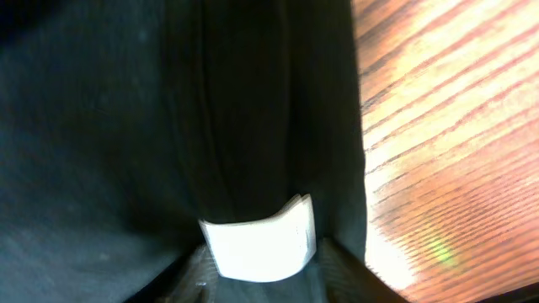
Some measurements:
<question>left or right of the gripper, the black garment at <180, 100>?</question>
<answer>The black garment at <180, 100>? left.</answer>
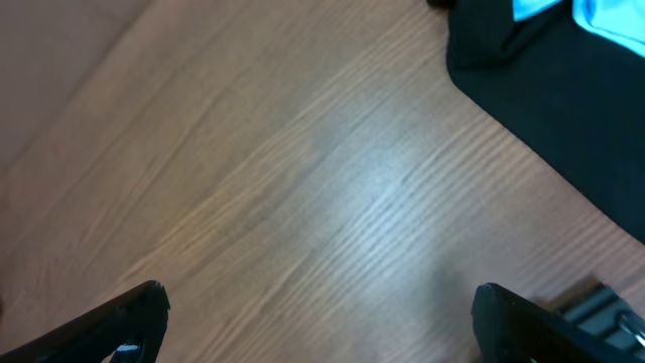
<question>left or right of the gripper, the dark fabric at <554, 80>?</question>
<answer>The dark fabric at <554, 80>? right.</answer>
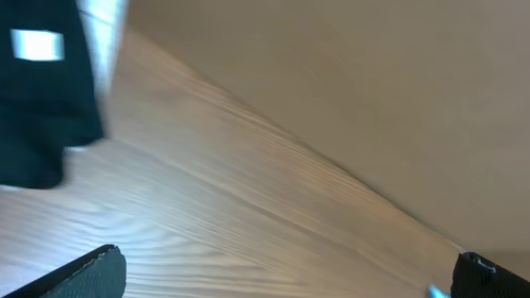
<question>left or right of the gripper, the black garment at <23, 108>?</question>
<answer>The black garment at <23, 108>? left.</answer>
